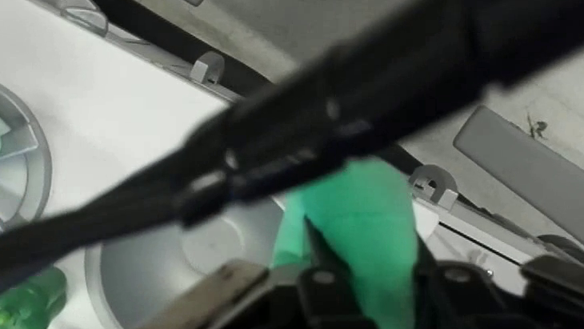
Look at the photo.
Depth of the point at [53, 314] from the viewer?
14.4 inches

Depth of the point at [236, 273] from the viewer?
4.9 inches

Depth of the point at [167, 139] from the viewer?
15.3 inches

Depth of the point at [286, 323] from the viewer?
4.7 inches

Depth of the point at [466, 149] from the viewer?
24.6 inches

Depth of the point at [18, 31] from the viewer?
14.9 inches

